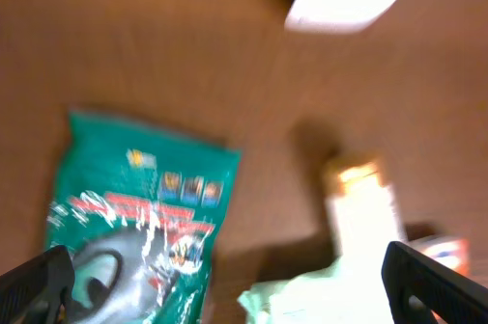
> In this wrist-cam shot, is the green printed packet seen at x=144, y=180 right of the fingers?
No
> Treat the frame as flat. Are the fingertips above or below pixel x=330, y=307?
Above.
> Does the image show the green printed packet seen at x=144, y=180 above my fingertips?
Yes.
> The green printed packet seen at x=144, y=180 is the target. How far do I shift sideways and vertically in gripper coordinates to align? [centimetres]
6.2 cm left / 4.8 cm down.
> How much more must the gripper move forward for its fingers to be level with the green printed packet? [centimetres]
Approximately 12.5 cm.
